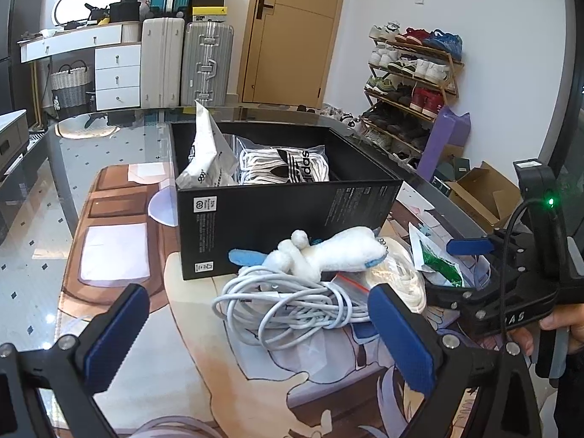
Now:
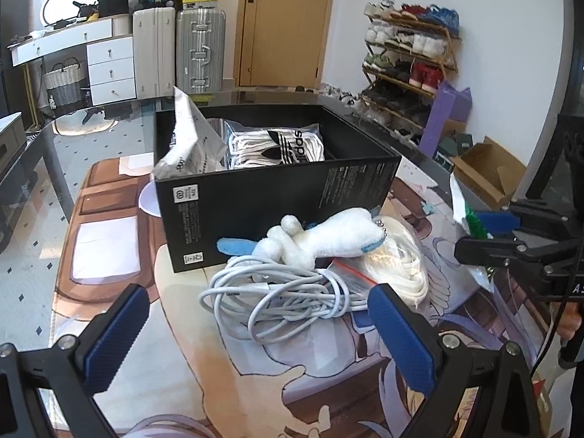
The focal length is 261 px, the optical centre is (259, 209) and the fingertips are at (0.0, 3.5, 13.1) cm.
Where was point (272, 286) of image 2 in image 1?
[282, 295]
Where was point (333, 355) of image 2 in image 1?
[334, 363]
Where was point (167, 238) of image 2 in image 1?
[182, 246]
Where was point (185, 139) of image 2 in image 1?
[204, 153]
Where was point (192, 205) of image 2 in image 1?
[209, 216]
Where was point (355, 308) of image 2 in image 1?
[357, 319]
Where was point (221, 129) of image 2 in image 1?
[233, 145]
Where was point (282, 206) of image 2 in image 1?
[290, 221]
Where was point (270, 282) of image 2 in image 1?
[279, 291]
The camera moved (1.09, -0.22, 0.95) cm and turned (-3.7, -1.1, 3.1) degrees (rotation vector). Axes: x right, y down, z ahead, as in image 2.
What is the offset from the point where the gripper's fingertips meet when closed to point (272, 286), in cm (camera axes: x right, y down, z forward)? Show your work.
Same point in image 1: (282, 295)
Lens distortion: small
With the camera's turn undone = (282, 295) rotated by (3.7, 1.1, -3.1) degrees = (291, 275)
Parallax in x = 291 − 272 = 19 px
Pixels from centre = 291 − 259 = 32 px
Depth = (focal length × move right − pixels from centre × move ahead) ÷ parallax = (261 × 1.09 − 32 × 0.95) ÷ 19 = (284.49 − 30.4) ÷ 19 = 254.09 ÷ 19 = 13.4 cm
Right of the camera ≈ 0.6 cm
Down from the camera ≈ 4.1 cm
Offset = (right, down, depth) − fingertips = (0.6, 4.1, 13.4) − (0.0, 3.5, 13.1) = (0.6, 0.6, 0.3) cm
Would closing now pinch that exact spot? yes
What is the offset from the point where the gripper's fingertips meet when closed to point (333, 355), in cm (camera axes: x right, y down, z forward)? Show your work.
Same point in image 1: (334, 363)
Lens distortion: too large to triangulate
Depth by eye ≈ 13.3 cm
Right of the camera ≈ 4.3 cm
Down from the camera ≈ 8.6 cm
Offset = (right, down, depth) − fingertips = (4.3, 8.6, 13.3) − (0.0, 3.5, 13.1) = (4.3, 5.1, 0.2) cm
Would closing now pinch that exact spot? no
